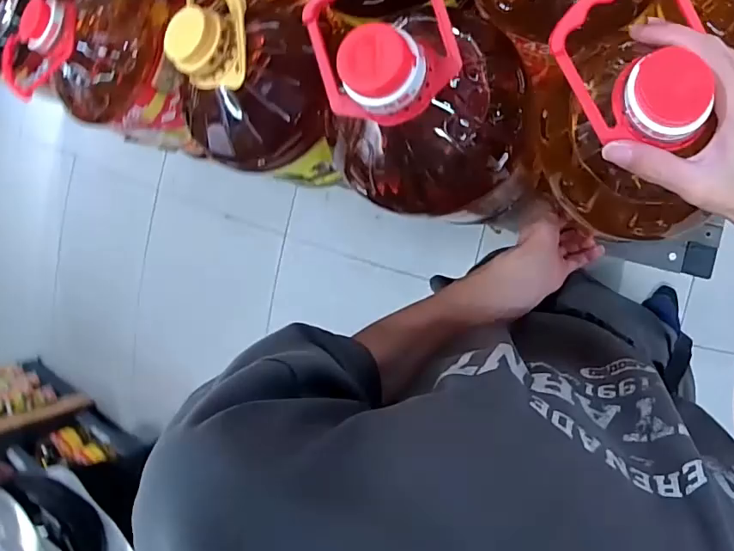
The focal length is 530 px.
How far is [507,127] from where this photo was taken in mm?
360

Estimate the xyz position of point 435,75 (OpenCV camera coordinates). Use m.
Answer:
(0.037, -0.119, 0.297)

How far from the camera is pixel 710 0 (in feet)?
0.92

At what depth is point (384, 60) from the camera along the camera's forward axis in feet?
0.87

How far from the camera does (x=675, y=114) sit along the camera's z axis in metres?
0.22

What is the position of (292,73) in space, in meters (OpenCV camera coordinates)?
(-0.071, -0.162, 0.418)

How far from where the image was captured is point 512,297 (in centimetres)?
44.2

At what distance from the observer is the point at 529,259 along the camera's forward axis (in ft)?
1.46

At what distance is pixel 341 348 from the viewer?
41.7 centimetres

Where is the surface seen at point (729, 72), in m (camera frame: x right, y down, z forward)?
(0.188, -0.108, 0.216)

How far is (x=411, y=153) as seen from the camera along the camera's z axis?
0.40 metres

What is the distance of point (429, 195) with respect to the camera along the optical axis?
41.6cm

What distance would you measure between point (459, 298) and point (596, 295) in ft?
0.60
